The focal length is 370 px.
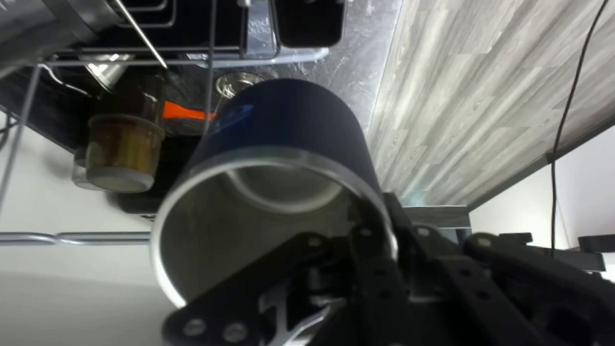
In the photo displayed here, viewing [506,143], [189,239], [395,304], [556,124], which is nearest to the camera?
[395,304]

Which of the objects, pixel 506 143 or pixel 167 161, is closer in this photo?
pixel 167 161

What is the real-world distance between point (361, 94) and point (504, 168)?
386.3cm

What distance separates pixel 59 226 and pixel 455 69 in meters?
2.243

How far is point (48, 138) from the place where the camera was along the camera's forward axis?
662 mm

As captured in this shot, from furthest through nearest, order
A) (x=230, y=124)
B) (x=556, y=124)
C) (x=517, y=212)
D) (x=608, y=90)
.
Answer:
(x=517, y=212), (x=556, y=124), (x=608, y=90), (x=230, y=124)

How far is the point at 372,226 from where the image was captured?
5.23 inches

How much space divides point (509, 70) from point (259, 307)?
263.4 cm

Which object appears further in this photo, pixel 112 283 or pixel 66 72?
pixel 112 283

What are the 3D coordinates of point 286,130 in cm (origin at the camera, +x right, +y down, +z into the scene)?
(-0.8, -1.6, 13.4)

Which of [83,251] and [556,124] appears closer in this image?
[83,251]

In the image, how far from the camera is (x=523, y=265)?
108 millimetres

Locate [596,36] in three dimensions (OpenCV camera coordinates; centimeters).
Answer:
(158.7, -74.9, 200.0)

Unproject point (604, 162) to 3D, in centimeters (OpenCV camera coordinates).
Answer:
(245.8, -9.1, 301.3)

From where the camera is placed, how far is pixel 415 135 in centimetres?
324.1

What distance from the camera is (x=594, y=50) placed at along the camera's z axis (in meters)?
2.122

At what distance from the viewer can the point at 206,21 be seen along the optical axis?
367 mm

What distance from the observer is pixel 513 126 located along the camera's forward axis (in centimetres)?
305.5

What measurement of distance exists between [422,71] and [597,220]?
7.090ft

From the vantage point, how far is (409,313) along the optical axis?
80 millimetres

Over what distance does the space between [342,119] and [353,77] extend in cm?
55.0

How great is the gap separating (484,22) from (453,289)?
2.148 m

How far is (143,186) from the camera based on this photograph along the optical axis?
595 millimetres
